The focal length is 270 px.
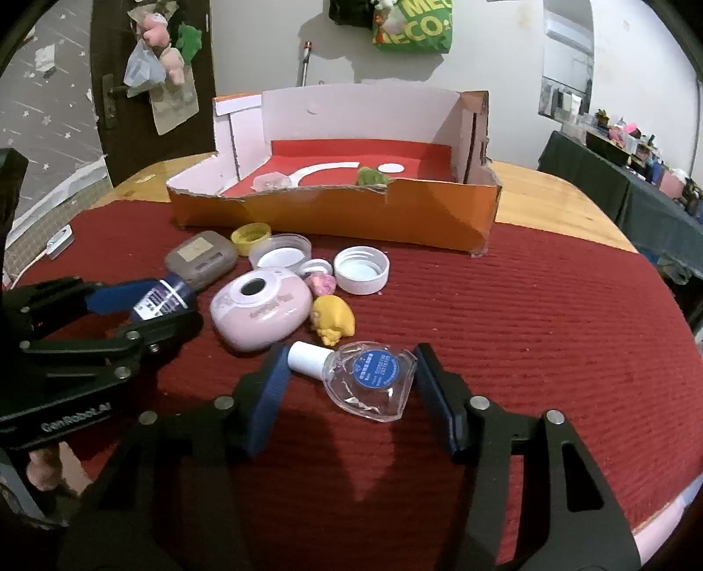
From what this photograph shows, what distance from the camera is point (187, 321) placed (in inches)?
5.04

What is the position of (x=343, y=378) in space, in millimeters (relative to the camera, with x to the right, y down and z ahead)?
(-2, 38, 101)

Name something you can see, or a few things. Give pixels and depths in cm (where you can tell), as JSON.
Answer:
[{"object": "white cap", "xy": [361, 269], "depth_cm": 16.5}, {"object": "clear heart-shaped bottle", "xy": [367, 378]}]

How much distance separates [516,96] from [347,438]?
141.2cm

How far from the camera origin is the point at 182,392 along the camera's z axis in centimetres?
10.8

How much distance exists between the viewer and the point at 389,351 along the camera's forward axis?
10.7cm

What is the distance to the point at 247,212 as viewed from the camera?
0.617ft

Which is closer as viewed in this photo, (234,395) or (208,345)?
(234,395)

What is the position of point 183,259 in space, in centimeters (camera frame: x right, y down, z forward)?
(-11.1, -1.4, 15.8)

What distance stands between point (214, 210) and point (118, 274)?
113 millimetres

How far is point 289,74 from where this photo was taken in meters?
1.077

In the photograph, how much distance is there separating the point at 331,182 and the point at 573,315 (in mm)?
260

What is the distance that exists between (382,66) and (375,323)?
1.309 meters

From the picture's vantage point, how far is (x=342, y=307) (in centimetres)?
12.7

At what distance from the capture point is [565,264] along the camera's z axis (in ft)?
0.573

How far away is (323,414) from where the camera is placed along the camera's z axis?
10.4cm

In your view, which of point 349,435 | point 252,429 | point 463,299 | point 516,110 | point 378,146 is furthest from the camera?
point 516,110

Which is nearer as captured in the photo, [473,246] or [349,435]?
[349,435]
